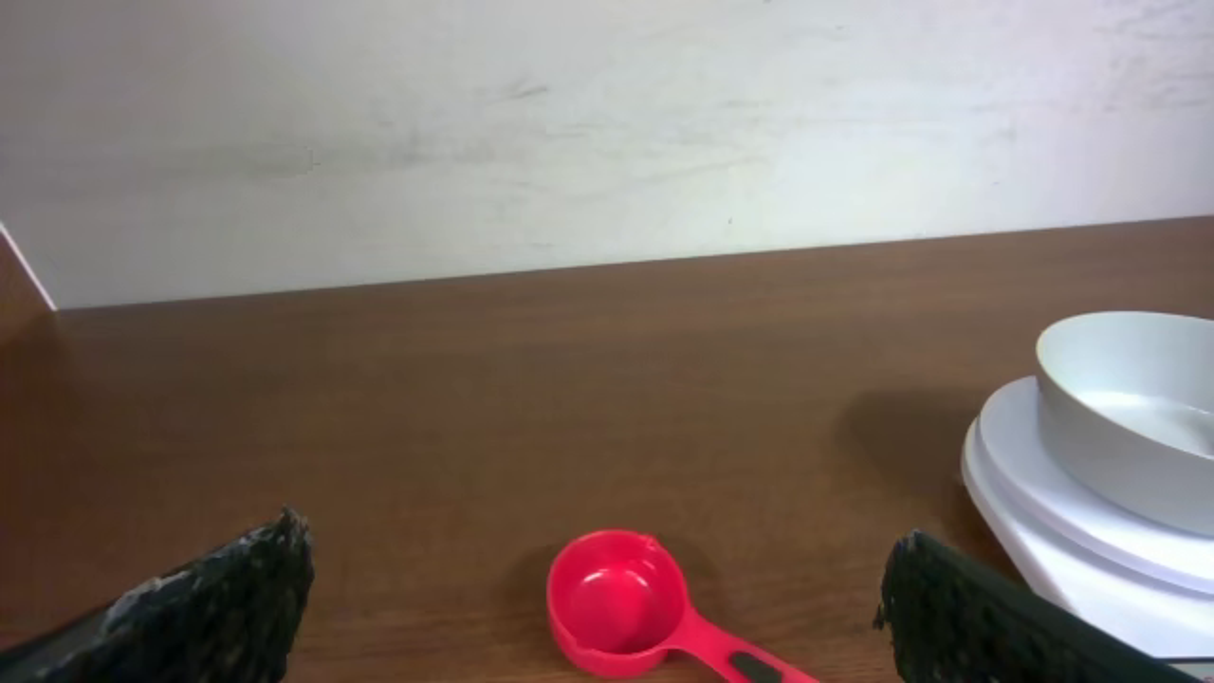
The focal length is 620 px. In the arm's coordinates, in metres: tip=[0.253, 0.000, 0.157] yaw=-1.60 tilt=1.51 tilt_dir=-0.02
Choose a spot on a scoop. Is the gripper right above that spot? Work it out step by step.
Scoop: at (626, 617)
Where the gripper would land: below the picture
Error right in the picture: about -0.005 m
Error up in the picture: about 0.109 m
Picture right, in the arm's axes = (cos(yaw), sin(yaw)) = (cos(-1.60), sin(-1.60)) = (-0.029, -1.000)
Picture up, in the arm's axes = (-sin(yaw), cos(yaw)) = (1.000, -0.029)
Move = error right * picture right + error up * picture up = -0.005 * (-0.029, -1.000) + 0.109 * (1.000, -0.029) = (0.109, 0.002) m
Goal = tip + move = (0.253, 0.000) + (0.109, 0.002) = (0.362, 0.002) m
Distance to move = sqrt(0.109^2 + 0.002^2) = 0.109 m
Lined up (within 0.02 m)? 0.109 >= 0.02, so no
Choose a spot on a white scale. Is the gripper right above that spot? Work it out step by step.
White scale: at (1120, 568)
Where the gripper would land: below the picture
Error right in the picture: about 0.199 m
Error up in the picture: about 0.107 m
Picture right, in the arm's axes = (cos(yaw), sin(yaw)) = (cos(-1.60), sin(-1.60)) = (-0.029, -1.000)
Picture up, in the arm's axes = (-sin(yaw), cos(yaw)) = (1.000, -0.029)
Move = error right * picture right + error up * picture up = 0.199 * (-0.029, -1.000) + 0.107 * (1.000, -0.029) = (0.101, -0.202) m
Goal = tip + move = (0.253, 0.000) + (0.101, -0.202) = (0.354, -0.202) m
Distance to move = sqrt(0.101^2 + (-0.202)^2) = 0.226 m
Lined up (within 0.02 m)? 0.226 >= 0.02, so no
